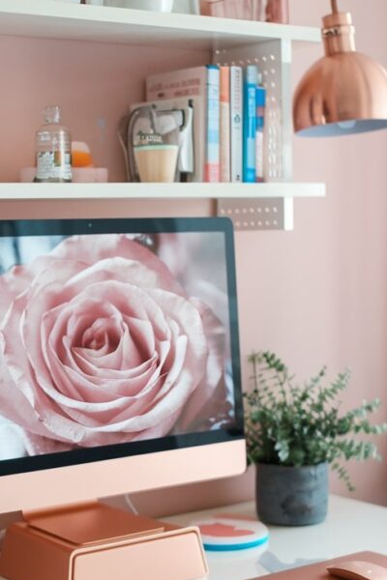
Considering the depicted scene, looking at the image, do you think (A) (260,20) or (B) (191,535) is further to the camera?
(A) (260,20)

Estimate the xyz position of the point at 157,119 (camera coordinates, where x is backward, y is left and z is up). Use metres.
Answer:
(-2.01, 0.07, 0.31)

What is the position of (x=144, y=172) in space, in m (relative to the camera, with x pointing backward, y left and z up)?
(-1.96, 0.09, 0.21)

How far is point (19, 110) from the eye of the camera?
6.39ft

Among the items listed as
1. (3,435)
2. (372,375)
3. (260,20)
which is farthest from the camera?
(372,375)

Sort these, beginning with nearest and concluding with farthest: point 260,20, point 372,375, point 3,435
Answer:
1. point 3,435
2. point 260,20
3. point 372,375

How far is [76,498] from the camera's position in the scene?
1.71 metres

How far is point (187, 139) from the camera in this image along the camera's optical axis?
78.7 inches

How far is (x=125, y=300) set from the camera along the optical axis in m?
1.80

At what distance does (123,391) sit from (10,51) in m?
0.63

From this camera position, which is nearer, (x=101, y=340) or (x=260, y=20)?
(x=101, y=340)

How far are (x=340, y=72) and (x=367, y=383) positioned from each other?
0.96 metres

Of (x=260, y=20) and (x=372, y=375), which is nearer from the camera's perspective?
(x=260, y=20)

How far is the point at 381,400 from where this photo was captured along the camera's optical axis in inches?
100.0

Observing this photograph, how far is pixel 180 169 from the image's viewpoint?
1.99 metres

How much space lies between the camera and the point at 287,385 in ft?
7.73

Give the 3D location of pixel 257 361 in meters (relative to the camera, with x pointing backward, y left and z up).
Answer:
(-2.29, -0.13, -0.15)

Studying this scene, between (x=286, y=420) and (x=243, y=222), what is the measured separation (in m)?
0.41

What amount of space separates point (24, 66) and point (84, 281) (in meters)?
0.44

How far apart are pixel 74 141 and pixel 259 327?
0.59 m

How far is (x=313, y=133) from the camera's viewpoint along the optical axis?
1.92m

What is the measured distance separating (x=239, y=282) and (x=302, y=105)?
568 mm

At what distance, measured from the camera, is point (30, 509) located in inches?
66.1
